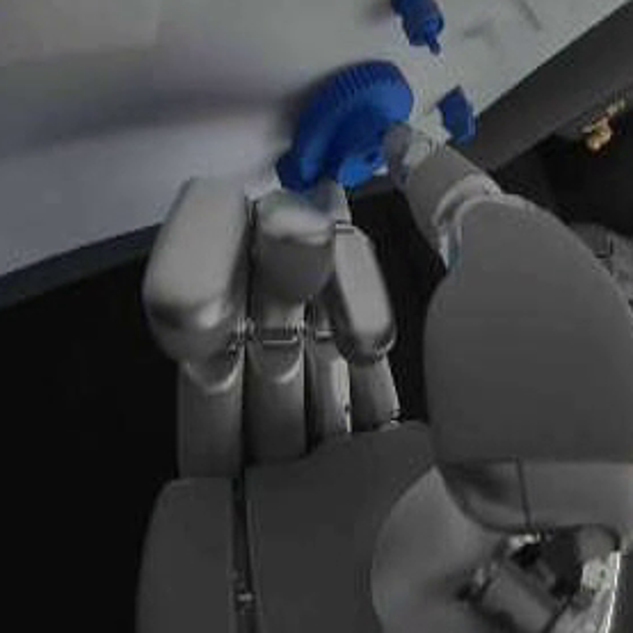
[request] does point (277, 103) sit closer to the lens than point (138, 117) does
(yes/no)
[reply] No
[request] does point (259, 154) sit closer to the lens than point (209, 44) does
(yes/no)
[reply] No
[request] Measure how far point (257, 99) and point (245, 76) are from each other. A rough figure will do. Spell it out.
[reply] Fourteen millimetres
